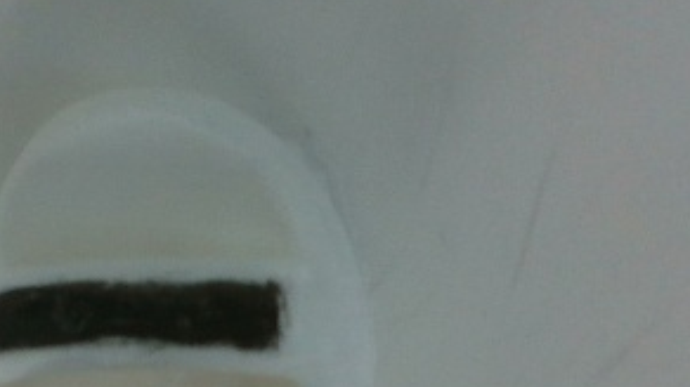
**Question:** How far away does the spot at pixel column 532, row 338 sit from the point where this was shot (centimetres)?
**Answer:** 15.1

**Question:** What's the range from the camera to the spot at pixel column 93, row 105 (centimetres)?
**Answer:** 15.0

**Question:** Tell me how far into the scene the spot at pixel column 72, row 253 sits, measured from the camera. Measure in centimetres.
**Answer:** 12.2

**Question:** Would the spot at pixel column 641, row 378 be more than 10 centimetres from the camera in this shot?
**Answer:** Yep

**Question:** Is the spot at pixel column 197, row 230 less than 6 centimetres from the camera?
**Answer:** Nope

